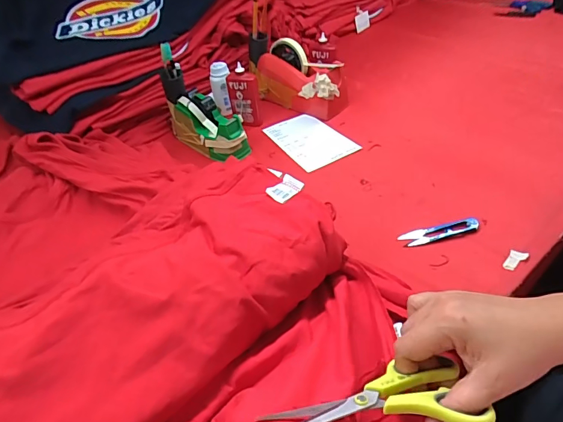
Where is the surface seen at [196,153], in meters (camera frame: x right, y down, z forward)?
(-0.156, -0.106, 0.750)

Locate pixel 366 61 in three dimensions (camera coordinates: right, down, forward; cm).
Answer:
(19.9, -35.4, 96.1)

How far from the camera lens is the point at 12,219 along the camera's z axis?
584 mm

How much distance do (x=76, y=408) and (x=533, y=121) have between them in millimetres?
816

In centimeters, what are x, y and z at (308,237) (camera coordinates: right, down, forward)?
(2.9, 2.9, 44.6)

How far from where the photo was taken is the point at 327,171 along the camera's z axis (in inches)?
26.39

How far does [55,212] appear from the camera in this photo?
600 millimetres

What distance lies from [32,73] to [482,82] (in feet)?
2.84

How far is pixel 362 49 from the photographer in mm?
1002

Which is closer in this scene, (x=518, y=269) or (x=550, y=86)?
(x=518, y=269)

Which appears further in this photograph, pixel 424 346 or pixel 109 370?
pixel 109 370

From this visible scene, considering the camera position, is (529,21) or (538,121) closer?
(538,121)

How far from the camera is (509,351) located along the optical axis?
31.2cm

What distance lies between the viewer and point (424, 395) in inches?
12.57

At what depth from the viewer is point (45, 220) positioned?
59.1 cm

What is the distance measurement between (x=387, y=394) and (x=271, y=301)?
145 millimetres

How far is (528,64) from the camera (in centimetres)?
88.8

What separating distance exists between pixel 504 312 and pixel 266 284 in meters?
0.22

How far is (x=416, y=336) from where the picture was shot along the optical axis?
0.34m

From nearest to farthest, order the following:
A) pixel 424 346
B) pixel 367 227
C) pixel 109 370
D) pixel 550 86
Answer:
1. pixel 424 346
2. pixel 109 370
3. pixel 367 227
4. pixel 550 86

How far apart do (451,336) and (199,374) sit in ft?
0.74

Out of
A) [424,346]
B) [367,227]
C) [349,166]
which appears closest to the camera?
[424,346]

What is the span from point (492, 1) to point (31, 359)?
1.40 m
